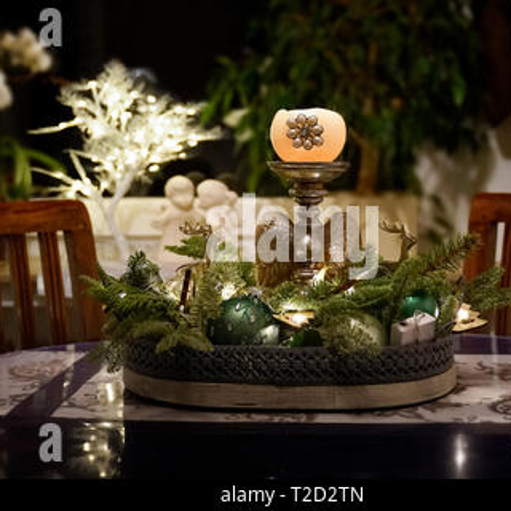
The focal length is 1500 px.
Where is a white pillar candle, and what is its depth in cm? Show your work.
Position in the image: (307, 134)
Edges: (270, 134), (345, 134)
Apparent span = 345 - 270 = 75 px
True span: about 9.2 cm
Depth = focal length * true span / apparent span = 1500 * 9.2 / 75 = 184.0 cm
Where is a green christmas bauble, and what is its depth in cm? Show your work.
Position in the image: (243, 323)
Edges: (208, 324), (275, 321)
Apparent span = sqrt((275 - 208)^2 + (324 - 321)^2) = 67 px
True span: about 7.5 cm
Depth = focal length * true span / apparent span = 1500 * 7.5 / 67 = 167.9 cm
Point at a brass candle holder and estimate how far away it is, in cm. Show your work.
Position in the image: (308, 197)
Edges: (304, 283), (310, 162)
Apparent span = sqrt((310 - 304)^2 + (283 - 162)^2) = 121 px
True span: about 14.9 cm
Depth = focal length * true span / apparent span = 1500 * 14.9 / 121 = 184.7 cm
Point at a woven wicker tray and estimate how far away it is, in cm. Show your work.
Position in the image: (291, 376)
Edges: (125, 376), (454, 376)
Apparent span = 454 - 125 = 329 px
True span: about 36.4 cm
Depth = focal length * true span / apparent span = 1500 * 36.4 / 329 = 166.0 cm
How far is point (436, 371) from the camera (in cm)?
170.4
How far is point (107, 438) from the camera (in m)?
1.575
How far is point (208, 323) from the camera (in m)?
1.684
